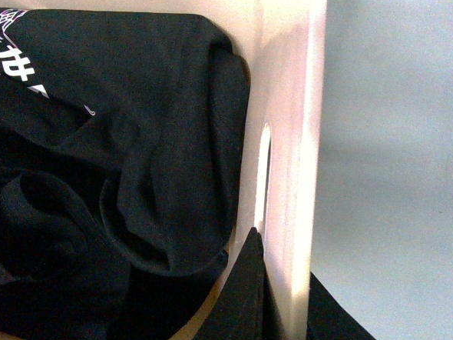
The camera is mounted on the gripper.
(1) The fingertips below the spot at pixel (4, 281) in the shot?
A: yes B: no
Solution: B: no
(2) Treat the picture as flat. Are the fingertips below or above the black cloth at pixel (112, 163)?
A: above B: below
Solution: B: below
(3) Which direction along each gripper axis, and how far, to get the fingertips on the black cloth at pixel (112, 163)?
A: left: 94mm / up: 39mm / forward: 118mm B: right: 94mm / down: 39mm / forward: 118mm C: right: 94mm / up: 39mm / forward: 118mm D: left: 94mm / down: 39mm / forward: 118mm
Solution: D: left: 94mm / down: 39mm / forward: 118mm
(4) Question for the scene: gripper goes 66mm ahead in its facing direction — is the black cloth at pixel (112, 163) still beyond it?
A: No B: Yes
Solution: B: Yes
